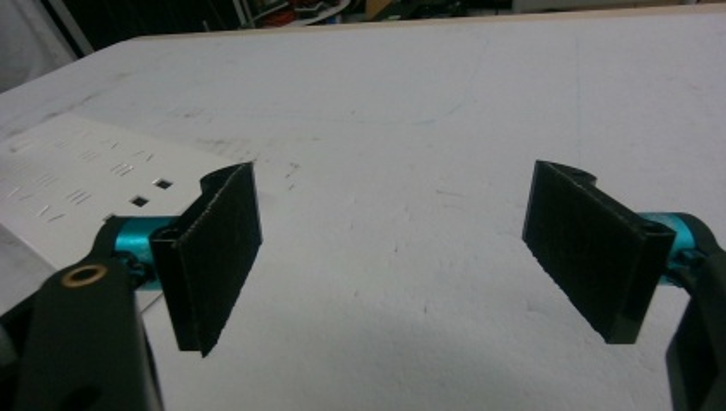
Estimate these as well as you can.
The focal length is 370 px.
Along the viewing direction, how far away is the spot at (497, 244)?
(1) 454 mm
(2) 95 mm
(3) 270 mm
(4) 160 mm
(4)
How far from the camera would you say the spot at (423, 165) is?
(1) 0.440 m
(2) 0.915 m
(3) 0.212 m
(3)
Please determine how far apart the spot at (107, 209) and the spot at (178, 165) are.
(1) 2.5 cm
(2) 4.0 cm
(2)
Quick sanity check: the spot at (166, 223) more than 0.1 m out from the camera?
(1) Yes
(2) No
(2)
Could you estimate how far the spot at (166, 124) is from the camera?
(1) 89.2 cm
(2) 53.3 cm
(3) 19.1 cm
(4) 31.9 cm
(4)
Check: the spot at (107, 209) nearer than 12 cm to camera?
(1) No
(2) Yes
(1)
